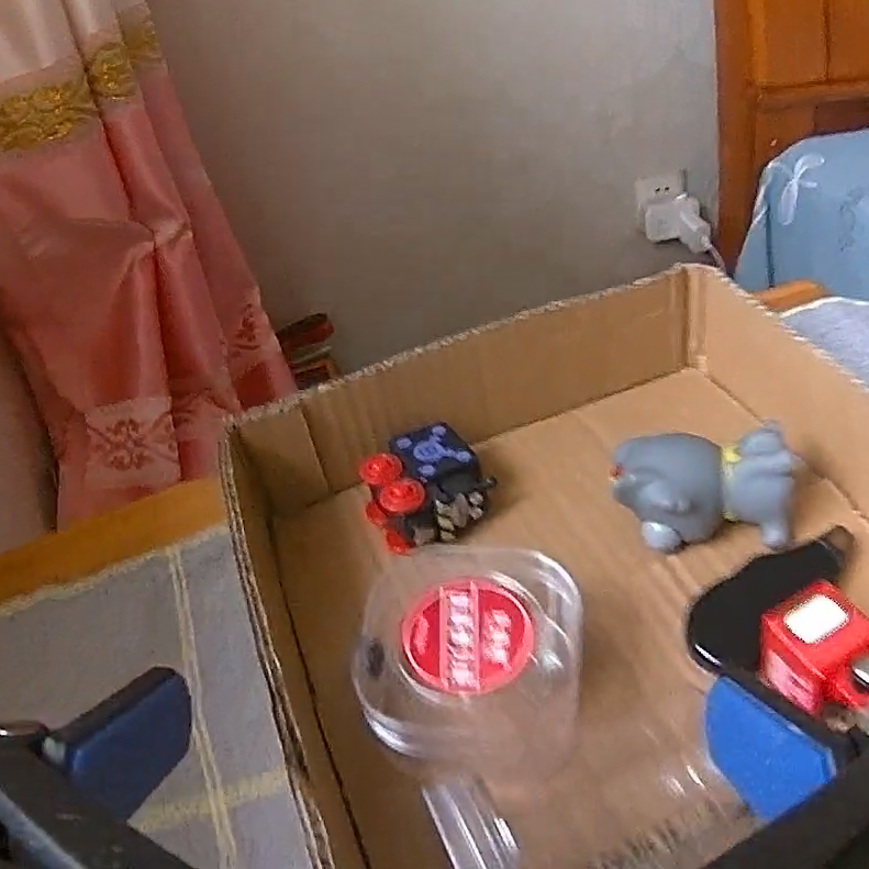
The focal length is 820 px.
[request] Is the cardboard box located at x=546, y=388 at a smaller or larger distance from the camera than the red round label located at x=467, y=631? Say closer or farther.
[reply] farther
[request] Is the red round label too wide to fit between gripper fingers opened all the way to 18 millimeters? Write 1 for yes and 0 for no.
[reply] 1
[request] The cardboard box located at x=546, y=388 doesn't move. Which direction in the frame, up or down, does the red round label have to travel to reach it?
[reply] up
